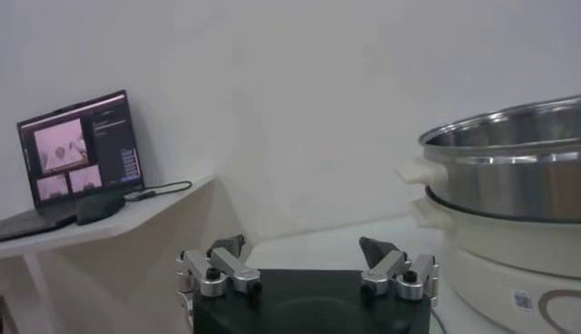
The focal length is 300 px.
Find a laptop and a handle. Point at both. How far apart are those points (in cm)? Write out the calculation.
Laptop: at (77, 141), depth ≈ 77.9 cm
Handle: at (430, 217), depth ≈ 37.4 cm
Gap across the image ≈ 75.2 cm
Depth gap = 77.9 - 37.4 = 40.5 cm
Total distance = √(gap across the image² + depth gap²) = √(75.2² + 40.5²) = 85.4 cm
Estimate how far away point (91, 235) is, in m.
0.454
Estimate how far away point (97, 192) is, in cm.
77.2
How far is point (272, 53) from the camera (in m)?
0.702
